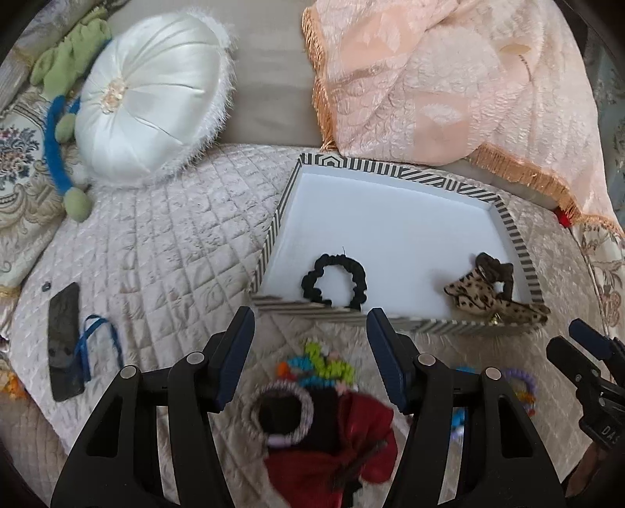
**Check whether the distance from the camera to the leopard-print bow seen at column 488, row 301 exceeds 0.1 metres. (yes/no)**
yes

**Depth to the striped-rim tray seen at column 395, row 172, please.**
0.317 metres

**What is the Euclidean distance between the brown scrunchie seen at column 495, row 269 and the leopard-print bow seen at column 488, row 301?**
0.053 metres

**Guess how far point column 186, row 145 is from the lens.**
0.316 metres

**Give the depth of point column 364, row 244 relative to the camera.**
0.265 metres

